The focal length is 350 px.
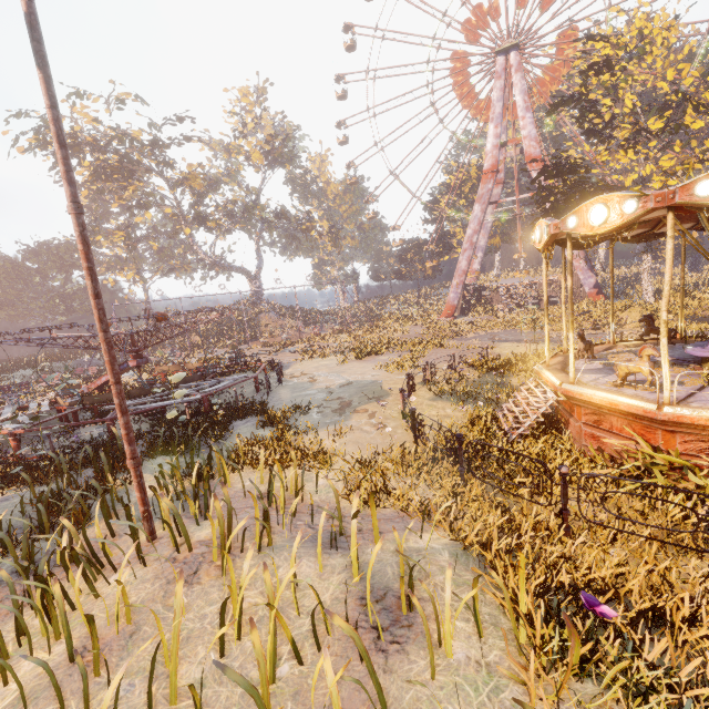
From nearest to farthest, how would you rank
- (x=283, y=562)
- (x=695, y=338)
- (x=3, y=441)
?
(x=283, y=562) < (x=695, y=338) < (x=3, y=441)

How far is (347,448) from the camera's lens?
31.2ft

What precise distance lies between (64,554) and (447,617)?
5.29 meters

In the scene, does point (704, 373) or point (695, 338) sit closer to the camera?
point (704, 373)

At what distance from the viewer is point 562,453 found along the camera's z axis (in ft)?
27.5

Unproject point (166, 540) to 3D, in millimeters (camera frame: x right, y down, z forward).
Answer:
(-3081, 3045, 5816)

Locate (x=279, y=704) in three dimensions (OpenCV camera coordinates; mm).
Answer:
(-686, 3208, 3254)

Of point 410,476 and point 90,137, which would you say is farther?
point 90,137

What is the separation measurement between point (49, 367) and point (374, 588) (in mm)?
42078

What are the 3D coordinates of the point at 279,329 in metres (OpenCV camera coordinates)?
(-9.78, -3.26, 46.34)

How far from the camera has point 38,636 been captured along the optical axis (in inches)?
173

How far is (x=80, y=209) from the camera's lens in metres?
5.21

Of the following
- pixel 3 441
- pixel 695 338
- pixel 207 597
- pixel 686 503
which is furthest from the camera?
pixel 3 441

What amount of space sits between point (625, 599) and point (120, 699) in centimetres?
589

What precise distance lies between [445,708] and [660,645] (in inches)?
79.0

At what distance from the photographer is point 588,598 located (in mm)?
3219

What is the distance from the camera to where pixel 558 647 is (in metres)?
3.13

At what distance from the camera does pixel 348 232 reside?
7094cm

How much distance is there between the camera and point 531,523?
19.0 feet

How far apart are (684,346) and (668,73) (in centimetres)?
2351

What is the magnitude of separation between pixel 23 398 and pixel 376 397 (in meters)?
17.5

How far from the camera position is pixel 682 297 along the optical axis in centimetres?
1104

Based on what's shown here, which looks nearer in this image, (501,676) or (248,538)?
(501,676)
